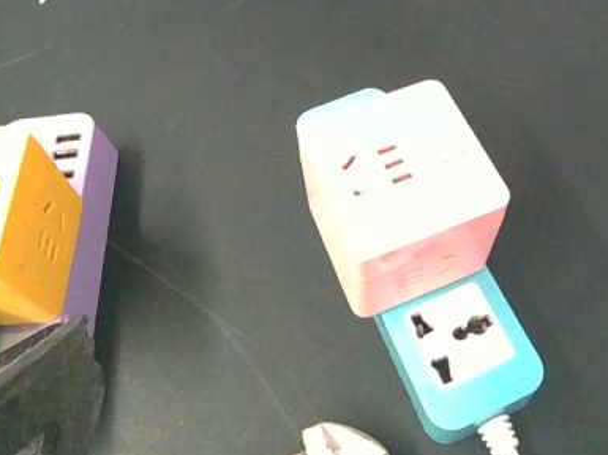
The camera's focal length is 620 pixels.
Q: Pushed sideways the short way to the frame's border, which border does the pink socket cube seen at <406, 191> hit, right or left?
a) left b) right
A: b
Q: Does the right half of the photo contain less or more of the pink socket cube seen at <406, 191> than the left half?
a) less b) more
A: b
